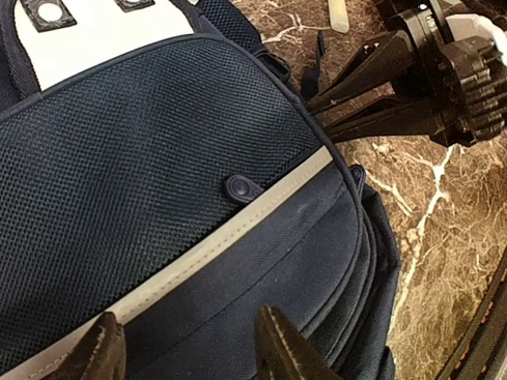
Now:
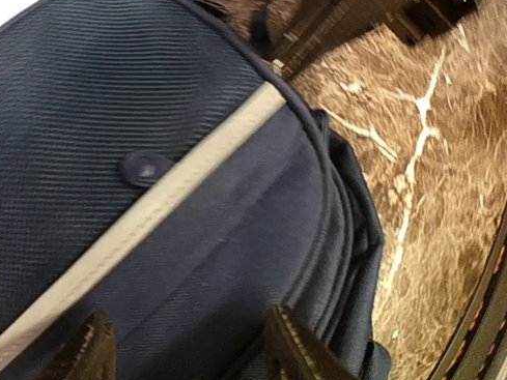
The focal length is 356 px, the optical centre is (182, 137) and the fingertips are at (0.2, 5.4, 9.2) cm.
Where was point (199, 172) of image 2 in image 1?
[280, 198]
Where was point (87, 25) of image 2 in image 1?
[198, 71]
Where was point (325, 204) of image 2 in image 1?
[358, 233]
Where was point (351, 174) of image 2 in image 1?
[379, 215]
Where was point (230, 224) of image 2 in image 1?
[295, 239]
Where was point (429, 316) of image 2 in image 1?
[424, 350]
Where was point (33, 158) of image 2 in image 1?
[151, 165]
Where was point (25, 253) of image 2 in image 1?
[142, 237]
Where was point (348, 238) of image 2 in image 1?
[373, 261]
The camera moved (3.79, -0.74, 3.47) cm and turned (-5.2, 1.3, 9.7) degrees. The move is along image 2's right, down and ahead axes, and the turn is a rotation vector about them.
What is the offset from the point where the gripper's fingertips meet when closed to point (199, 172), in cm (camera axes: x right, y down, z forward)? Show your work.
In image 1: (280, 198)
Lens distortion: small
Corrected for the turn = (280, 198) rotated by (5.2, -1.3, -9.7) degrees = (277, 149)
Parallax in x = 277 - 199 = 78 px
Pixels from centre = 277 - 182 = 95 px
Depth = (focal length * move right - pixels from centre * move ahead) / parallax = (356 * 3.79 - 95 * 3.47) / 78 = (1349.24 - 329.65) / 78 = 1019.59 / 78 = 13.1 cm
Right of the camera = (x - centre x) * depth / focal length = (199 - 182) * 13.1 / 356 = 0.6 cm
Down from the camera = (y - centre y) * depth / focal length = (172 - 137) * 13.1 / 356 = 1.3 cm
Offset = (right, down, depth) - fingertips = (0.6, 1.3, 13.1) - (0.2, 5.4, 9.2) = (0.4, -4.1, 3.9) cm
If I closed now, would that point be between the fingertips? no
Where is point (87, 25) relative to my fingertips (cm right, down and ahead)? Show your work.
In image 1: (198, 71)
Lens distortion: too large to triangulate
Depth by eye: about 14.7 cm
Right of the camera: about -4.2 cm
Down from the camera: about -4.9 cm
Offset = (right, down, depth) - fingertips = (-4.2, -4.9, 14.7) - (0.2, 5.4, 9.2) = (-4.4, -10.3, 5.5) cm
If I closed now, would that point be between the fingertips? no
